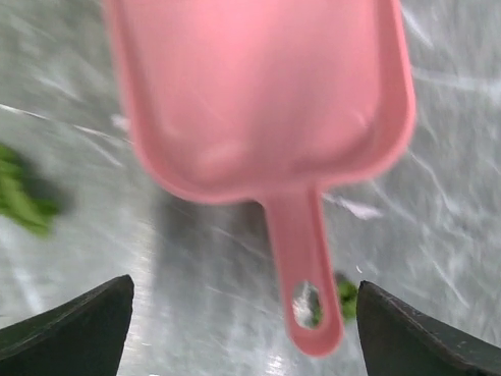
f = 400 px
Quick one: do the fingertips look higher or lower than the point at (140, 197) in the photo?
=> lower
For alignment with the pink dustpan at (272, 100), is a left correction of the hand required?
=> no
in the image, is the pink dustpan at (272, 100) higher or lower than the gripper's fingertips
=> higher
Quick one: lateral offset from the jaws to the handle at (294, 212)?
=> 22 mm right
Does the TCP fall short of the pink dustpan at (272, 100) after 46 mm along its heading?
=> yes
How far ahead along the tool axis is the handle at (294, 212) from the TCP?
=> about 59 mm
